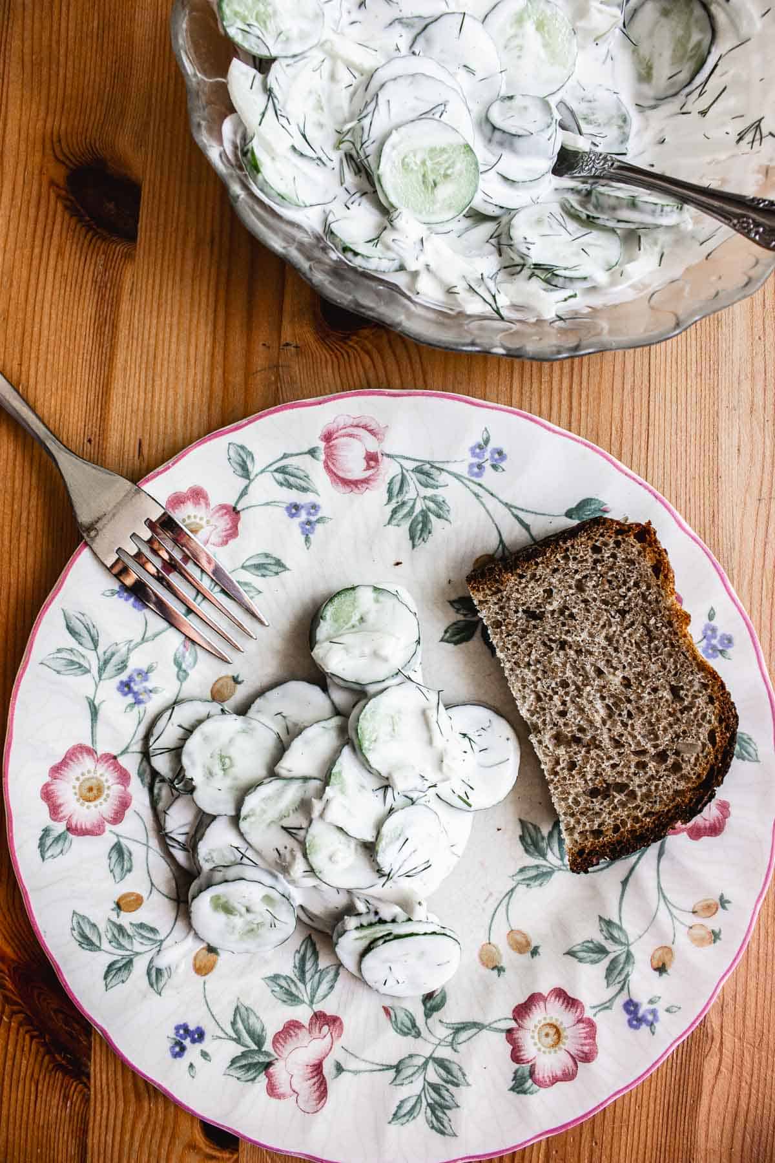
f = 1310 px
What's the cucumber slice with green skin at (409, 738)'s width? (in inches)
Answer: 1.5 in
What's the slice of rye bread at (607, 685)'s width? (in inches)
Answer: 2.4 in
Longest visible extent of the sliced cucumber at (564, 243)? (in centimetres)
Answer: 3.5 cm
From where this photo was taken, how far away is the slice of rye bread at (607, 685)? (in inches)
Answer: 17.0 in
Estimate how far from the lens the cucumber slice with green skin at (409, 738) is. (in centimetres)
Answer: 41.1 cm
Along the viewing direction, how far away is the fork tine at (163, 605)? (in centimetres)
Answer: 42.9 cm
